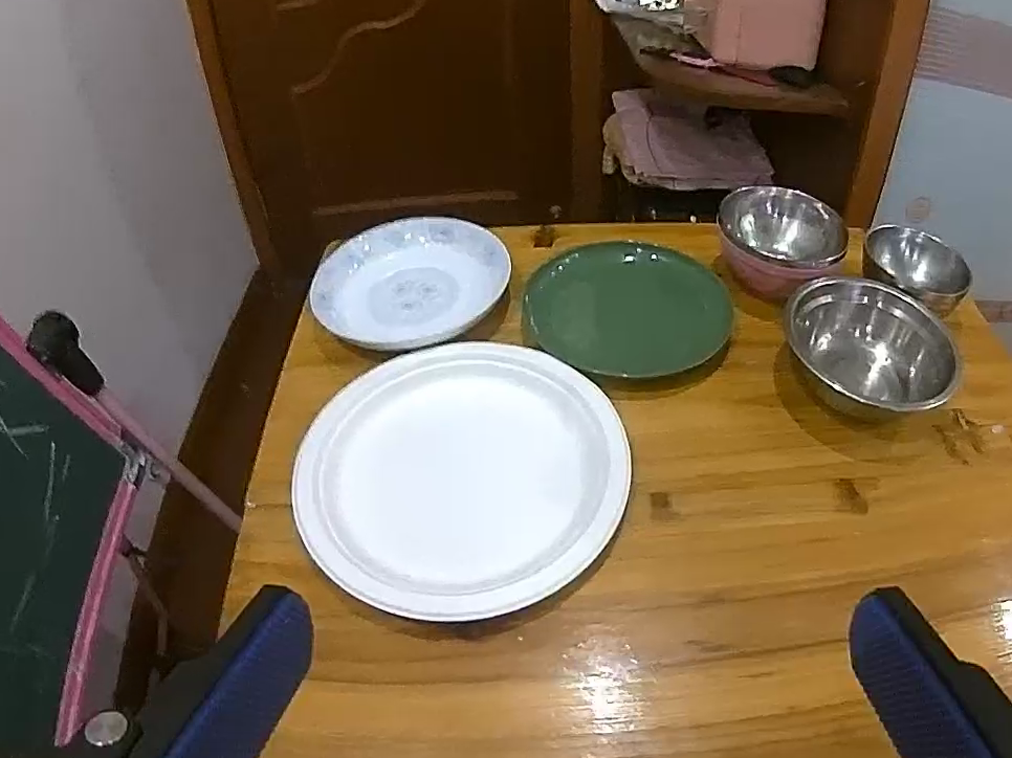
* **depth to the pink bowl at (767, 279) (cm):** 52.6
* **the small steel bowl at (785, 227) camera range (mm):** 564
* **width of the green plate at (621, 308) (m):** 0.174
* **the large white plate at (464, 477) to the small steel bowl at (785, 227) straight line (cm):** 37.2
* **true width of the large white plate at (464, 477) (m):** 0.226
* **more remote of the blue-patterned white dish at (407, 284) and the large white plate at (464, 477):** blue-patterned white dish
